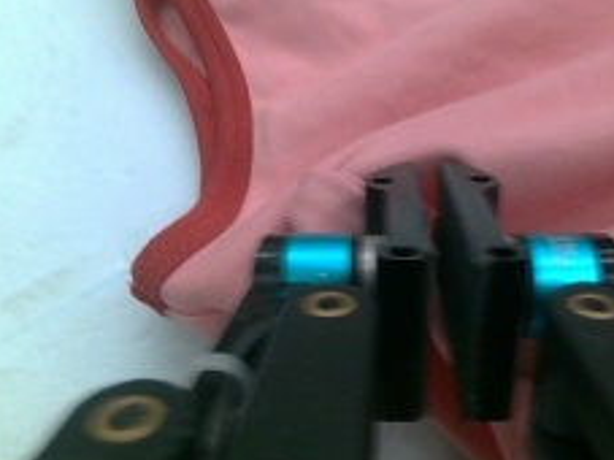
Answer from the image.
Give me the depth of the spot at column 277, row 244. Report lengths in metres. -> I'd say 0.086 m.
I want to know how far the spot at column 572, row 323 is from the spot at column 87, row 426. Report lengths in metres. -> That's roughly 0.053 m.
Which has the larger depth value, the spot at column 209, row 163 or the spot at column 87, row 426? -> The spot at column 209, row 163 is further away.
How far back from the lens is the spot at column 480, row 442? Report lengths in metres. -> That's 0.097 m.
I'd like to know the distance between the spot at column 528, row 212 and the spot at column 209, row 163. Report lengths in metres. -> Approximately 0.075 m.
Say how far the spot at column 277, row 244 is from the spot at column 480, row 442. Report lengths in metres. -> 0.048 m
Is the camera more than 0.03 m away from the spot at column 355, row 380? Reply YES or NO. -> YES
